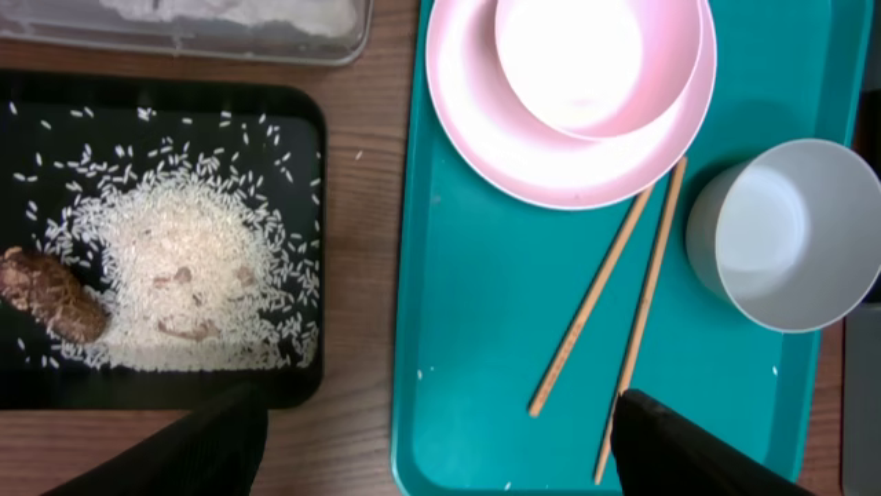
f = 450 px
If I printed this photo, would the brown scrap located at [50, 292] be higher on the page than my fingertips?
Yep.
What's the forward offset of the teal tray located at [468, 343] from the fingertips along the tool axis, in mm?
About 178 mm along the axis.
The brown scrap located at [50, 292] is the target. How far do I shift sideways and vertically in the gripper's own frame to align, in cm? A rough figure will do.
To center the brown scrap located at [50, 292] on the tool axis, the gripper moves 22 cm left and 6 cm down.
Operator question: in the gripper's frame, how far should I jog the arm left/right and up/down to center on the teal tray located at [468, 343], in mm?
To line the gripper up with the teal tray located at [468, 343] in its own frame, it should move 19 mm right and 123 mm down.
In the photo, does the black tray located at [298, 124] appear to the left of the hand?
Yep.
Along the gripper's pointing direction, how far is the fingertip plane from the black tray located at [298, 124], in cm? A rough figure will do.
The black tray located at [298, 124] is 22 cm ahead.
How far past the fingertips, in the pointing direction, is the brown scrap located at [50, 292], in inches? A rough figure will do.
About 6 in.
